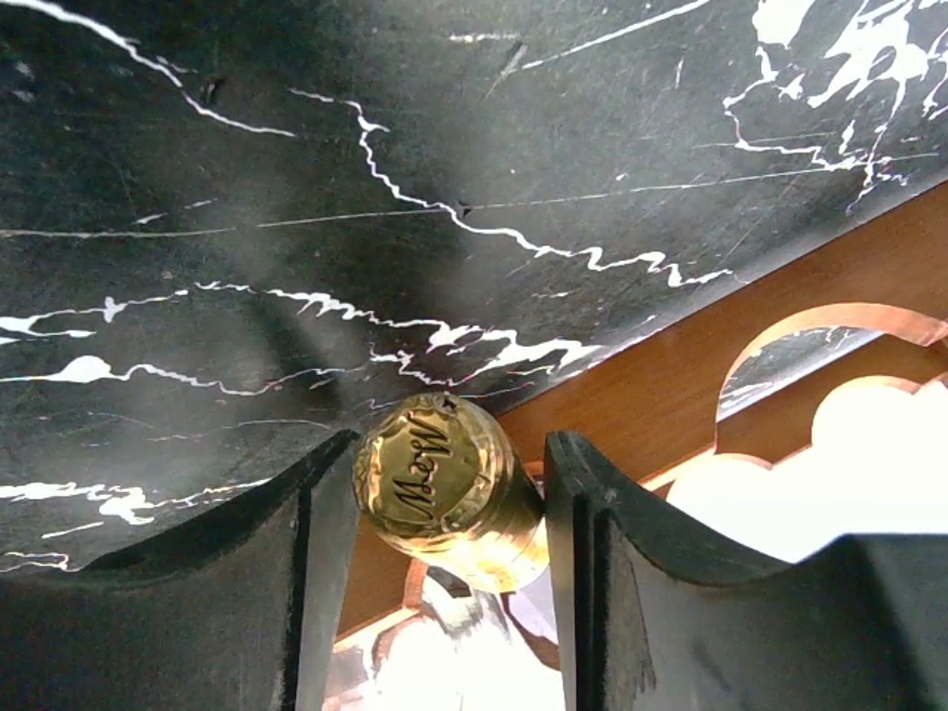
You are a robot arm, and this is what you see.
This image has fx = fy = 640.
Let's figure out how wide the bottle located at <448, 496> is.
3 centimetres
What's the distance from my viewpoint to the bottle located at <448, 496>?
11 centimetres
